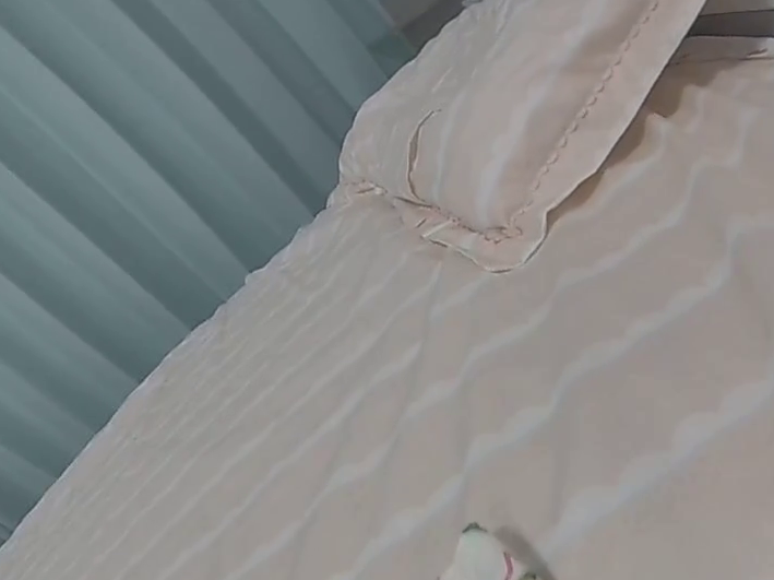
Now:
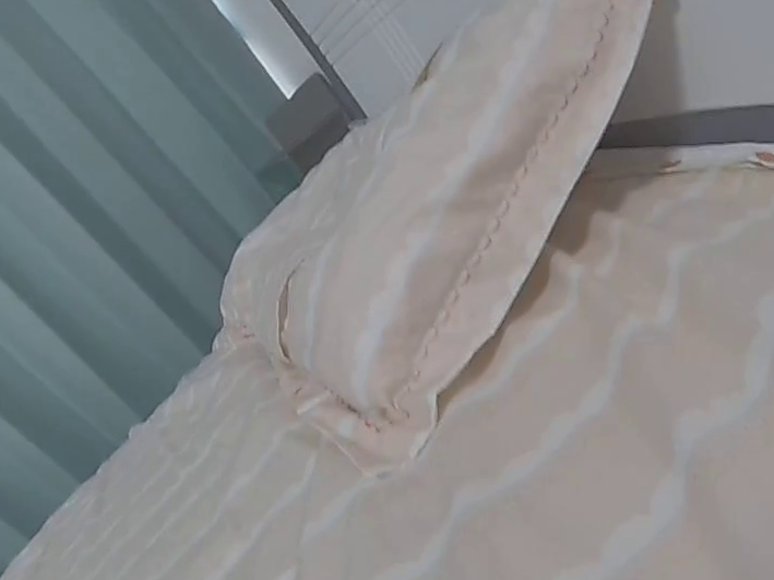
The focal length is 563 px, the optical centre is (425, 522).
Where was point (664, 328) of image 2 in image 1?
[730, 168]
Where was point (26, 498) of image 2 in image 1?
[139, 347]
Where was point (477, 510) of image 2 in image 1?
[575, 286]
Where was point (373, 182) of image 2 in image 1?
[499, 48]
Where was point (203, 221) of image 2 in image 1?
[315, 89]
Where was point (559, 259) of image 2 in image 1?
[653, 119]
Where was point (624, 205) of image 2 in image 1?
[713, 82]
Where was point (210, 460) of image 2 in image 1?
[337, 283]
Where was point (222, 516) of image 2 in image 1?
[353, 318]
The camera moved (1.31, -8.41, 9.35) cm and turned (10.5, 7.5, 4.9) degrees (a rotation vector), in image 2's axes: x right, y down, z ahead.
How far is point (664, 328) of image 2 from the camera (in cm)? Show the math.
Same point in image 1: (730, 168)
Lens distortion: too large to triangulate
Estimated depth ≈ 27.2 cm
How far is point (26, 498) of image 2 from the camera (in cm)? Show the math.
Same point in image 1: (139, 347)
Lens distortion: too large to triangulate
Estimated depth ≈ 111.2 cm
